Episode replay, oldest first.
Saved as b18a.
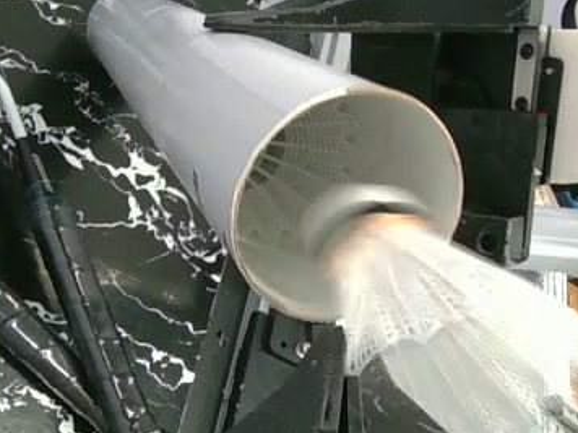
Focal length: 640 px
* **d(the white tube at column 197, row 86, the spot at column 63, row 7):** 343 mm
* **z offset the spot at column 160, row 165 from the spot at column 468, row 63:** 250 mm
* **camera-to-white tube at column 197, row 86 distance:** 206 mm
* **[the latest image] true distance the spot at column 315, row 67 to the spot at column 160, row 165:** 353 mm
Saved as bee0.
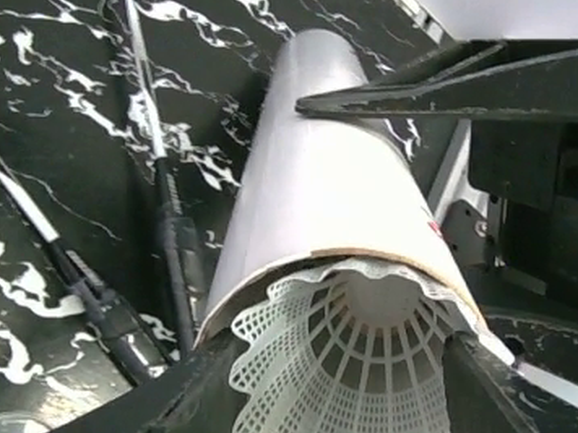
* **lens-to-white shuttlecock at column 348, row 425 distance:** 160 mm
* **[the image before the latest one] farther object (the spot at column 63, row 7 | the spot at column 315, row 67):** the spot at column 63, row 7
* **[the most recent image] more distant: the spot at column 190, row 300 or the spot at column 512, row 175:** the spot at column 190, row 300
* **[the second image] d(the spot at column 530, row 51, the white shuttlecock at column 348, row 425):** 146 mm
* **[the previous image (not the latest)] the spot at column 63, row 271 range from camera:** 390 mm
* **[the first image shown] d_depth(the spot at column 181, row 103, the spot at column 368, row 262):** 55 mm
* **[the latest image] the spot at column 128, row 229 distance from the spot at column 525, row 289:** 270 mm
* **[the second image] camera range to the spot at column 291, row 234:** 143 mm
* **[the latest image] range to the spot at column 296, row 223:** 148 mm
